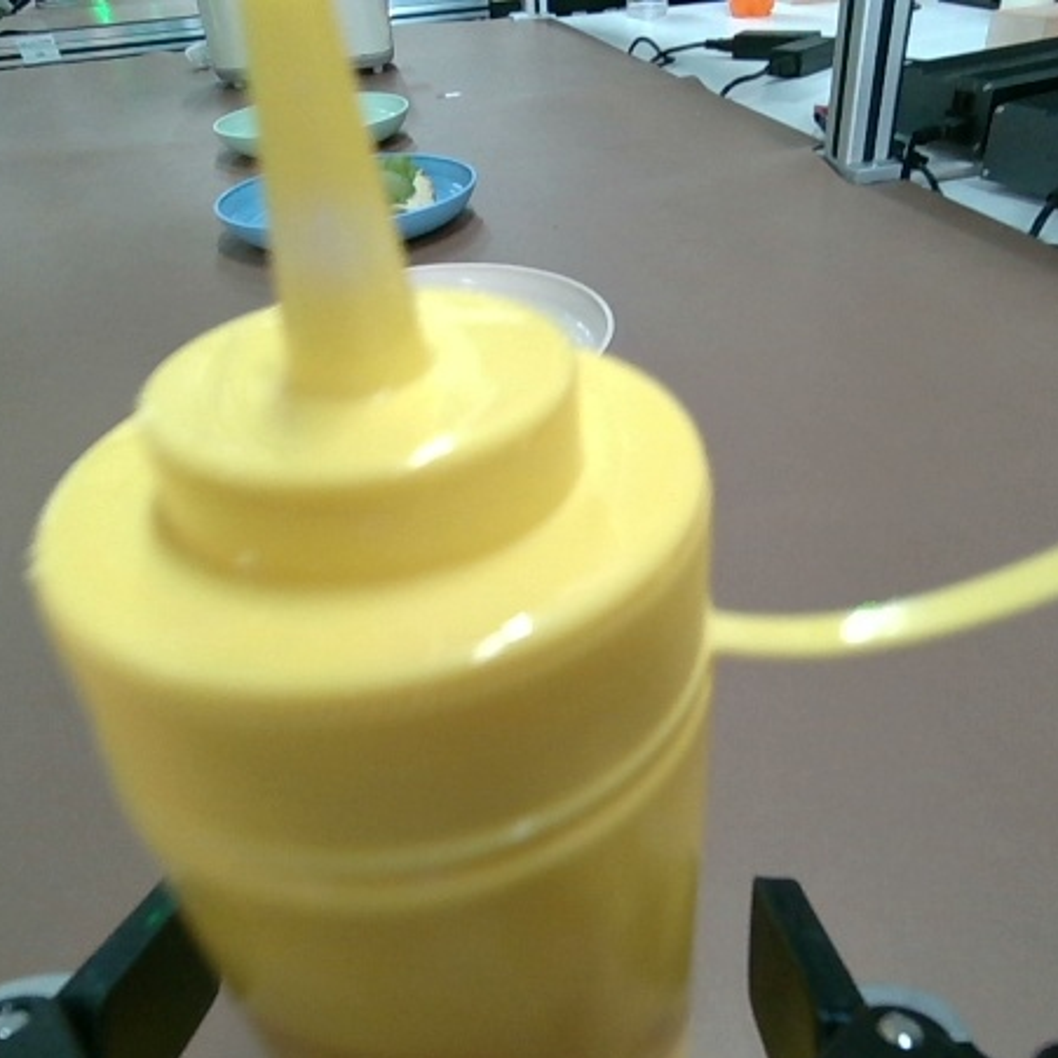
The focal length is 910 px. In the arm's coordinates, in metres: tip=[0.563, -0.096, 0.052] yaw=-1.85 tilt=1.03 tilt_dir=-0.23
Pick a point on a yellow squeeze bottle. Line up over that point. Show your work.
Yellow squeeze bottle: at (371, 587)
Where the gripper would land: (522, 1045)
Gap right in the image ~ 0.002 m
Gap up in the image ~ -0.033 m (measured in the arm's xy plane; from this camera angle, the point appears above the landing spot)
Image right, in the arm's axes = (cos(yaw), sin(yaw)) = (cos(-1.85), sin(-1.85)) = (-0.276, -0.961)
Image up, in the arm's axes = (-sin(yaw), cos(yaw)) = (0.961, -0.276)
Move = gap right * image right + gap up * image up = 0.002 * (-0.276, -0.961) + (-0.033) * (0.961, -0.276) = (-0.032, 0.007) m
Target = tip + move = (0.563, -0.096) + (-0.032, 0.007) = (0.531, -0.089) m
Length of the move = sqrt((-0.032)**2 + 0.007**2) = 0.033 m
Lined up before the move (within 0.02 m)? 0.033 >= 0.02, so no
